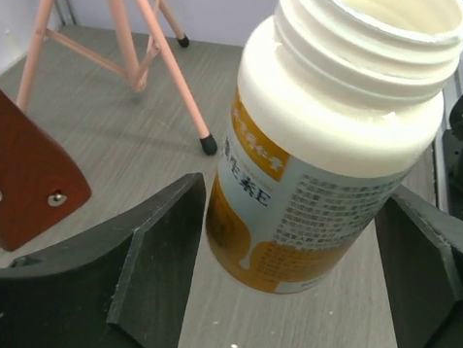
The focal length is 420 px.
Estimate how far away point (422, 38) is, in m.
0.075
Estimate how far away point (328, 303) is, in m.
0.420
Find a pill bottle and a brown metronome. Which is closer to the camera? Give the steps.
Pill bottle: at (353, 52), depth: about 7.6 cm
Brown metronome: at (18, 172), depth: about 42.7 cm
Comparison: 7.6 < 42.7
Closer: pill bottle
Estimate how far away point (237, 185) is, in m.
0.106
